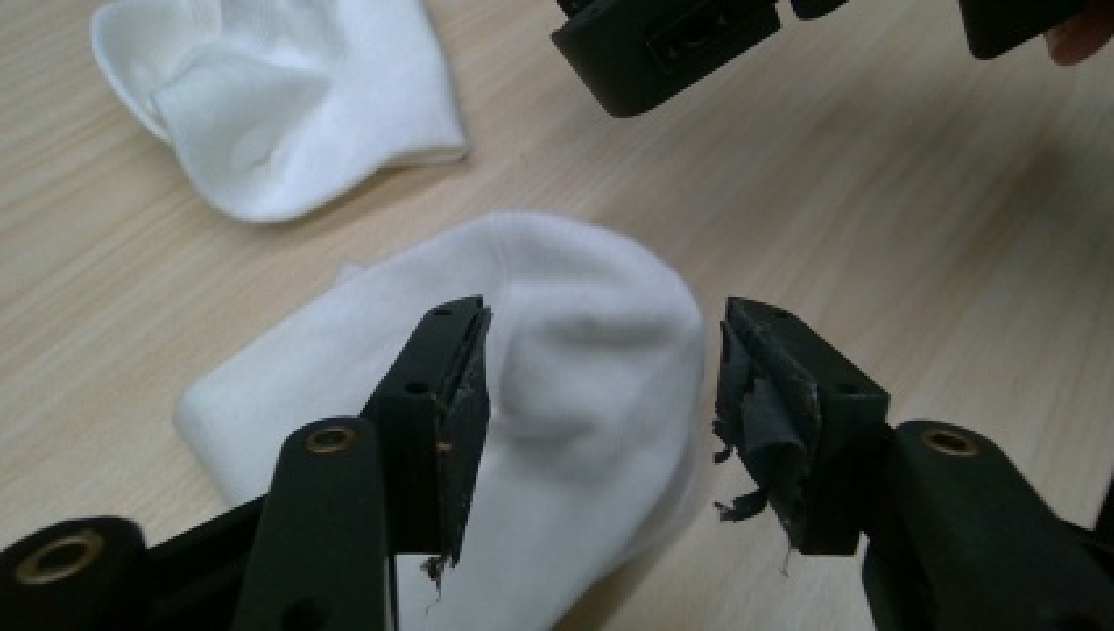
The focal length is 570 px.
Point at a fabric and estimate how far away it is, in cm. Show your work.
Location: (292, 90)
Edge pixels: (132, 111), (455, 111)
Size in pixels = 455 - 132 = 323 px
True size: about 8.7 cm
Distance from the camera = focal length * true size / size in pixels = 570 * 8.7 / 323 = 15.4 cm
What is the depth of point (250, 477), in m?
0.099
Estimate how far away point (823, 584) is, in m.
0.117
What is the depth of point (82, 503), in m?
0.121
